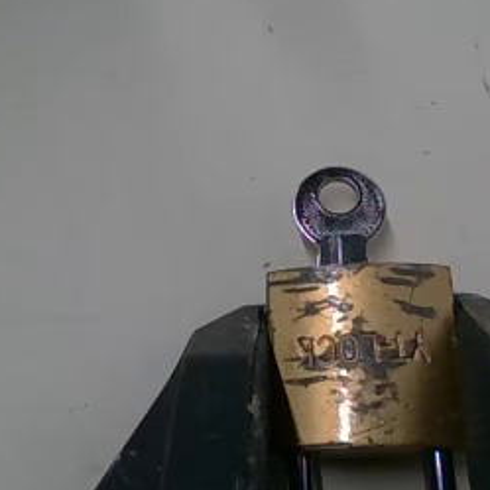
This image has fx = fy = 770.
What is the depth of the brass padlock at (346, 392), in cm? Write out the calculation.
Physical span: about 2.1 cm
Edges: (286, 396), (457, 387)
Span in pixels = sqrt((457 - 286)^2 + (396 - 387)^2) = 171 px
Depth = focal length * physical span / span in pixels = 770 * 2.1 / 171 = 9.5 cm
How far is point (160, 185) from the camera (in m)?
0.12
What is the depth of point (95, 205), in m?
0.12
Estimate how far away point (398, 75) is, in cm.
12.9
